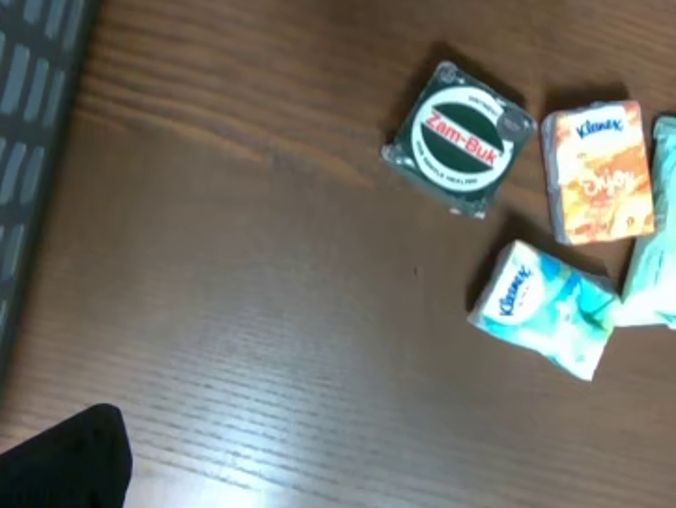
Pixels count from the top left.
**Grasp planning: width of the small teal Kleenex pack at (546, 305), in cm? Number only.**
4.8

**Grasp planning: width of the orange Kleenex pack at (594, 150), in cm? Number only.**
5.4

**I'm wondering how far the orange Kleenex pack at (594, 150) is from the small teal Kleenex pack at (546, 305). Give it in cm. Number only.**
8.8

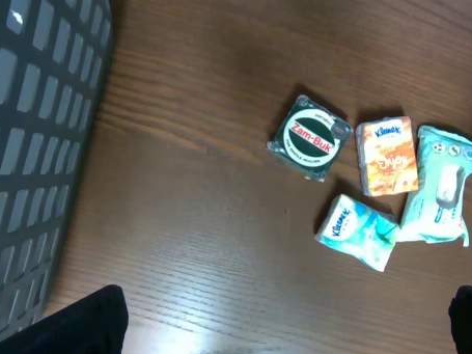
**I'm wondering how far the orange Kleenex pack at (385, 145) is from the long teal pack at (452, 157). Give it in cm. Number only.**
7.1

